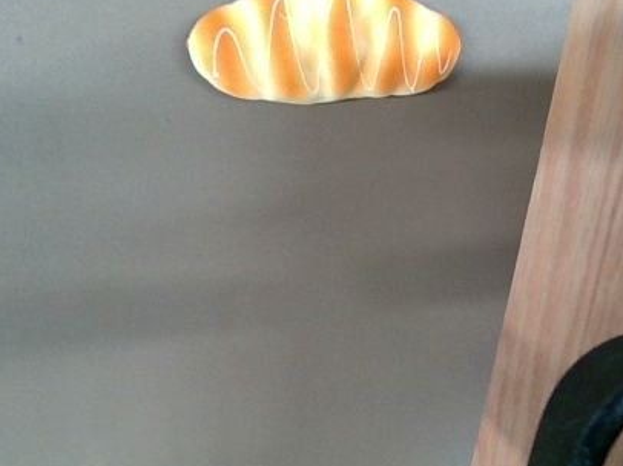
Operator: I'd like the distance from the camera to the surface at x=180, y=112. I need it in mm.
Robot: 334 millimetres
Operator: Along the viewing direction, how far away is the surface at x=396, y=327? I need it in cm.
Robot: 38.6 centimetres
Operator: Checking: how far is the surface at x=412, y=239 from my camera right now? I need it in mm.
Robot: 367 millimetres
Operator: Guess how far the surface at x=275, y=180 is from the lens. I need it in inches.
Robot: 13.7 inches
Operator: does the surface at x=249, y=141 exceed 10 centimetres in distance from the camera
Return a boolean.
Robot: true
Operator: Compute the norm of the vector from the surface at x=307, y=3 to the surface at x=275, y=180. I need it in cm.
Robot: 9.9 centimetres
